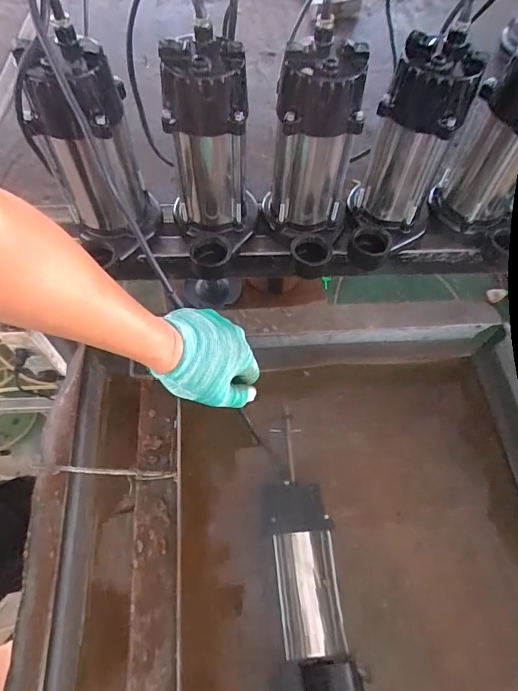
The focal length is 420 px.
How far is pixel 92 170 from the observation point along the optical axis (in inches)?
18.82

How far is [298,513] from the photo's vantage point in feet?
1.826

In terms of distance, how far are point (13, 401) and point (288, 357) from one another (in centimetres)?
86.9

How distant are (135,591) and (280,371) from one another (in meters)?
0.337

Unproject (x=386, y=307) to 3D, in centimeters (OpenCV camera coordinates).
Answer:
(16.9, -5.1, 56.2)

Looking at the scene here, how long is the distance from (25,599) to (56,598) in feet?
0.093

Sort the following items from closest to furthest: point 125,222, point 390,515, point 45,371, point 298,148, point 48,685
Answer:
1. point 48,685
2. point 298,148
3. point 125,222
4. point 390,515
5. point 45,371

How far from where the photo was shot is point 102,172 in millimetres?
477

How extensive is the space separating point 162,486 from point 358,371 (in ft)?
1.184

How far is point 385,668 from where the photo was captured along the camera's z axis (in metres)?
0.503

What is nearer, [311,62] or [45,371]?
[311,62]

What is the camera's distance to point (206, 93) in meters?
0.414

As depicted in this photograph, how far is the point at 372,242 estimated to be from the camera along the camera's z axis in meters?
0.590

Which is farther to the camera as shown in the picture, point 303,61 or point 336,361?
point 336,361

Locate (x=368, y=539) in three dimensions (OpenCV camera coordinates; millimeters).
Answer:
(153, 272, 592)

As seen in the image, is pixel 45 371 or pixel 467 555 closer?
pixel 467 555

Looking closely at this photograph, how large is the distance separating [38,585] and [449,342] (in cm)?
57.0

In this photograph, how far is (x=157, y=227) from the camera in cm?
59.9

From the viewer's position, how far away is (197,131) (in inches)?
17.56

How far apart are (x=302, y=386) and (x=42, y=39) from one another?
0.501 m

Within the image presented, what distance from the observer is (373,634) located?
1.717 ft

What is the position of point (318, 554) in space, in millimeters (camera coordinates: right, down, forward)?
(74, 261, 526)

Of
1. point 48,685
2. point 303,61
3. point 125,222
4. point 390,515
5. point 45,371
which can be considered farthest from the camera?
point 45,371
